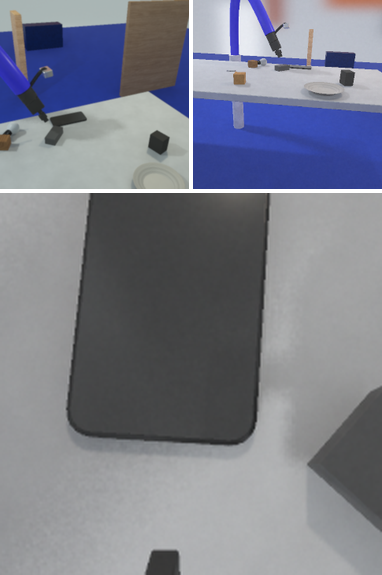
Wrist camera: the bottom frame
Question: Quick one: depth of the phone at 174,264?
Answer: about 23.1 centimeters

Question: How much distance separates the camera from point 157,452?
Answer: about 22.8 centimeters

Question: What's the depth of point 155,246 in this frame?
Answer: about 23.2 centimeters

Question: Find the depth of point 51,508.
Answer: about 22.6 centimeters

